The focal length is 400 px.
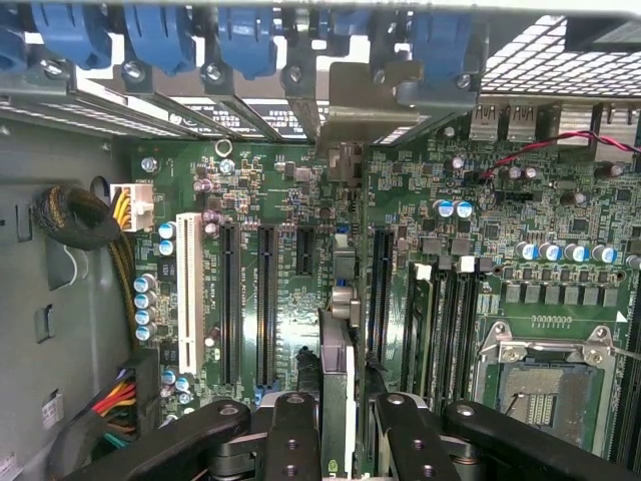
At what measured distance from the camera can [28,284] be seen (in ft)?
0.500

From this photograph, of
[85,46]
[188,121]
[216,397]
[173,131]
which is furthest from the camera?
[216,397]

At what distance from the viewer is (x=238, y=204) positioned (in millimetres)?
211

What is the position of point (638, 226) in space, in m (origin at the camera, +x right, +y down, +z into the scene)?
(0.169, -0.010, 0.207)

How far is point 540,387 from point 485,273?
0.077 meters

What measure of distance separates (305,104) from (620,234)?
0.640 feet

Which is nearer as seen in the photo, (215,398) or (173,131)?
(173,131)

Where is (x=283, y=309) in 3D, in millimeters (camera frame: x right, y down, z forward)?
(-20, 35, 218)

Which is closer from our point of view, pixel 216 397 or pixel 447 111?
pixel 447 111

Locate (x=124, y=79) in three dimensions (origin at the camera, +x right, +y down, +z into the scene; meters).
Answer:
(-0.049, -0.042, 0.098)

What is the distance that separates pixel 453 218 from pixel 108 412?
197 millimetres

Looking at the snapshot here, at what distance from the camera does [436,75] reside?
90 millimetres

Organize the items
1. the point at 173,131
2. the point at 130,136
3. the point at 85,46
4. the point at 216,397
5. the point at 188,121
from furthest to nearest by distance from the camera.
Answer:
the point at 216,397 > the point at 130,136 > the point at 173,131 > the point at 188,121 > the point at 85,46

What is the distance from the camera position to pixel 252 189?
21.0 centimetres

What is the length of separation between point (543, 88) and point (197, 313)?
193 mm

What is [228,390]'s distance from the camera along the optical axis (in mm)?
226

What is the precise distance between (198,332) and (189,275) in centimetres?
3.3

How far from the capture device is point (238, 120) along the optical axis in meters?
0.145

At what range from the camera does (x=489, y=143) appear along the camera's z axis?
0.658 feet

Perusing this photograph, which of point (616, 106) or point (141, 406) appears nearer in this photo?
point (616, 106)

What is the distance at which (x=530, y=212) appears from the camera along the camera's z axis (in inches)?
8.16

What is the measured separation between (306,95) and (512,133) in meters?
0.130

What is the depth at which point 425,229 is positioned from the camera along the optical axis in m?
0.209
